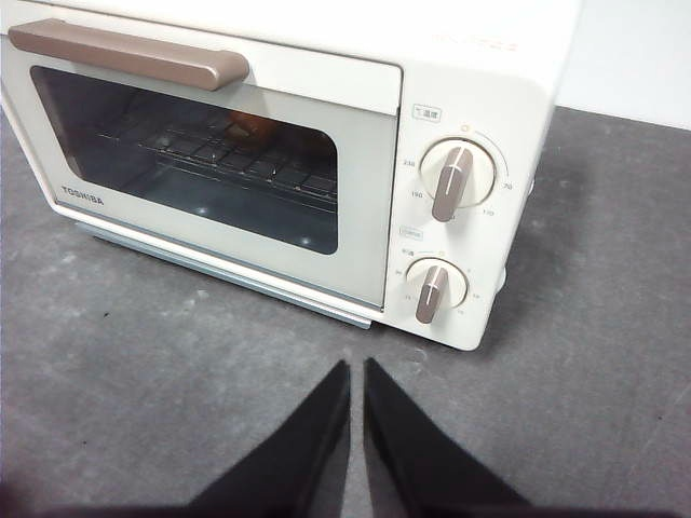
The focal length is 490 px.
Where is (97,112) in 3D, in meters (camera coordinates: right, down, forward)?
(-0.192, -0.108, 0.366)

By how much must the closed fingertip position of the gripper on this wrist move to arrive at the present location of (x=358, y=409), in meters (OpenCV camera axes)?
(0.002, 0.066, 0.183)

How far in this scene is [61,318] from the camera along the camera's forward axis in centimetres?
35.6

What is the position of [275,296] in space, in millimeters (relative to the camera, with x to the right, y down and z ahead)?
(-57, 28, 357)

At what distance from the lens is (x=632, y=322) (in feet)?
1.193

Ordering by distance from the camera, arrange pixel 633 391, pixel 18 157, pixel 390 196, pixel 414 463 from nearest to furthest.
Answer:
pixel 414 463 < pixel 390 196 < pixel 633 391 < pixel 18 157

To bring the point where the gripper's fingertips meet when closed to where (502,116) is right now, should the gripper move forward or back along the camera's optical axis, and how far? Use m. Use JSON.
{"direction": "forward", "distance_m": 0.084}

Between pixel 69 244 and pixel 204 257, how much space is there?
0.480 feet

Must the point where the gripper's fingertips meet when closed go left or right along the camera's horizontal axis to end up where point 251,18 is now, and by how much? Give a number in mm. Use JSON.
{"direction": "left", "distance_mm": 50}

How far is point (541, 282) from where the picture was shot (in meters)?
0.394

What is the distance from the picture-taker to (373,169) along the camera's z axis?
0.831 ft

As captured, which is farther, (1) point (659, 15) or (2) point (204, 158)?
(1) point (659, 15)

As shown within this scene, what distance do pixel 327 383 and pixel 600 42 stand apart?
0.617 meters

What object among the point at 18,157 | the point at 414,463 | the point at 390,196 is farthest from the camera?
the point at 18,157

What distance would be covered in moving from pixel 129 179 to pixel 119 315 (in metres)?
0.113

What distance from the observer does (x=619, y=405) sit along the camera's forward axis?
31.2 centimetres

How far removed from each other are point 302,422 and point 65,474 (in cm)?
25.6

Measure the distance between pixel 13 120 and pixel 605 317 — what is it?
1.495ft

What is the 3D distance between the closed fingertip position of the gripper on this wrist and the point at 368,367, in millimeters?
6

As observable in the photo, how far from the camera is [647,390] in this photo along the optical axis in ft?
1.052

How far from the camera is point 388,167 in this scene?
0.248 meters

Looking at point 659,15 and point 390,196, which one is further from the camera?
point 659,15

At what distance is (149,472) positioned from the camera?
27.5 cm

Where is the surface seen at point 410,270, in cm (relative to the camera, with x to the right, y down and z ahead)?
(3.3, 0.7, 28.2)

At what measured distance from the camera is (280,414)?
0.993 feet

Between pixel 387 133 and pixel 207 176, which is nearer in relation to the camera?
pixel 387 133
